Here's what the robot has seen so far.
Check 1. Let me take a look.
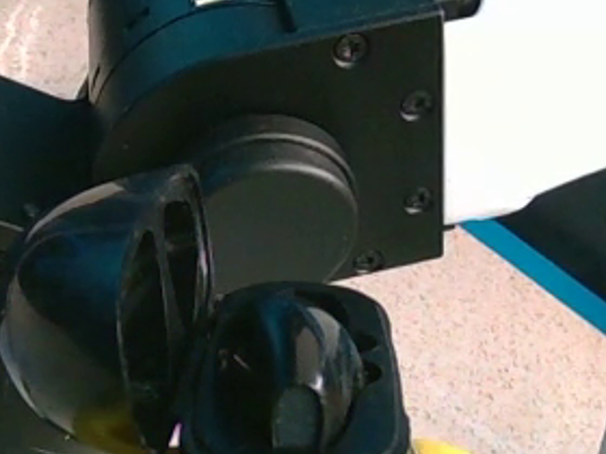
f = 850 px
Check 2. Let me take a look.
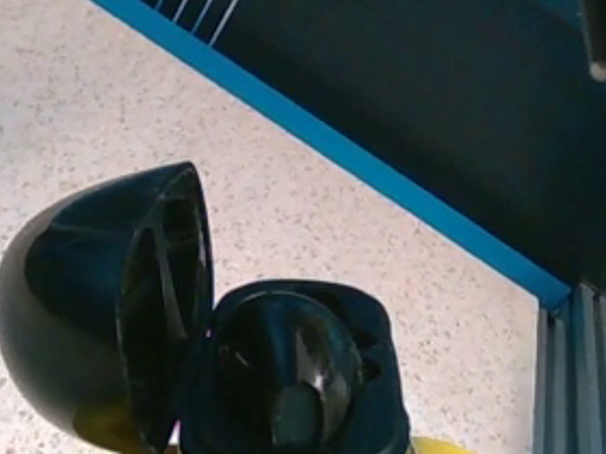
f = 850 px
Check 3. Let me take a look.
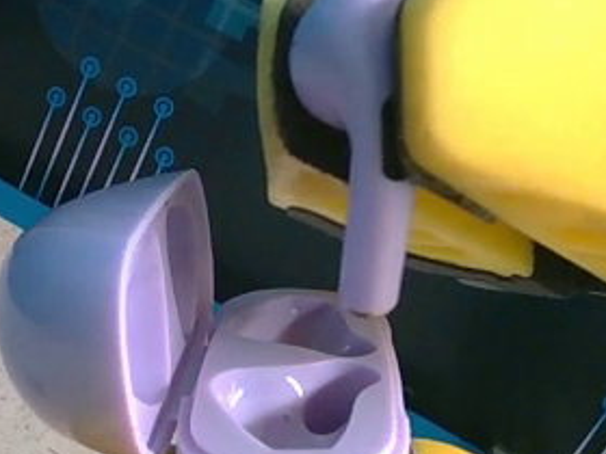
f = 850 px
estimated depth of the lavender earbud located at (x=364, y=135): 2.9 in
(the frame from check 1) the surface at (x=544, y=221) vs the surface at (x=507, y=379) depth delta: 6.8 in
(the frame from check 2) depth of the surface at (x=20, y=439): 13.1 in
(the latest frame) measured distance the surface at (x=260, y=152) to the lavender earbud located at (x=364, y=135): 24.8 in
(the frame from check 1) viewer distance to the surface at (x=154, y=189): 3.4 in
